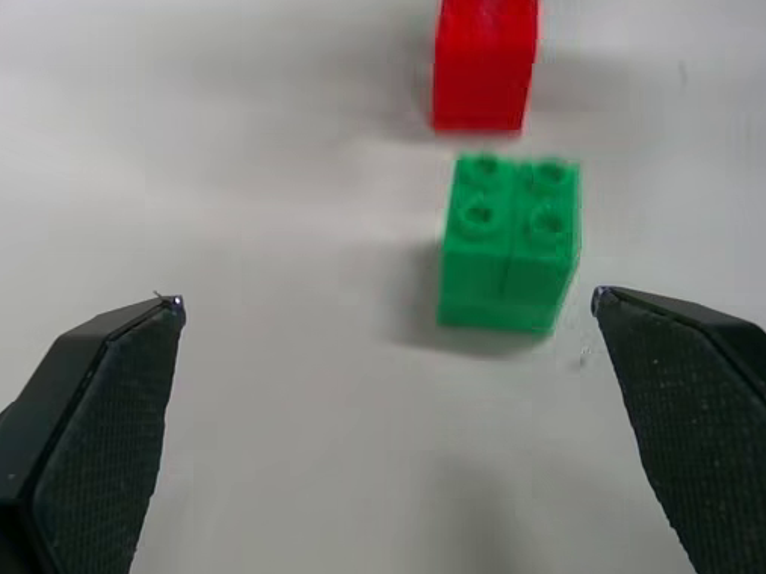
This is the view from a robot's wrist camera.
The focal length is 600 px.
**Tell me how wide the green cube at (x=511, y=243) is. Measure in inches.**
1.2 inches.

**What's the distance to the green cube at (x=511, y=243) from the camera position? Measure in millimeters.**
137 millimeters.

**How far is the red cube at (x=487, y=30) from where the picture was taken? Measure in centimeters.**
17.5 centimeters.

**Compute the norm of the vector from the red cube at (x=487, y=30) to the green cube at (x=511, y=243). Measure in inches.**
3.0 inches.

